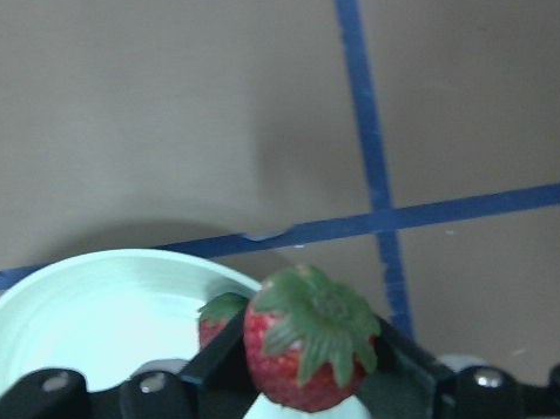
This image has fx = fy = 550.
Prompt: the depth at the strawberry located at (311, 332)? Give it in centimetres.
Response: 12.9

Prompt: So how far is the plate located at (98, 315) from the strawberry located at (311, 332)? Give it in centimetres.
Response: 15.9

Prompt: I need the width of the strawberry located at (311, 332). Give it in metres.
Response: 0.033

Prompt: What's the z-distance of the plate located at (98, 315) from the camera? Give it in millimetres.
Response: 258

